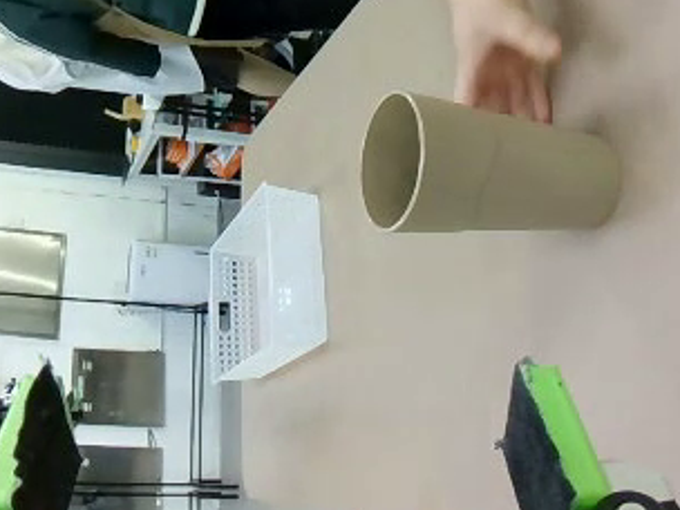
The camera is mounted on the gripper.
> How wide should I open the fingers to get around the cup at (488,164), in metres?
That'd be about 0.071 m.
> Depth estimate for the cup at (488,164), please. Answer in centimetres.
That's 46.4 cm.
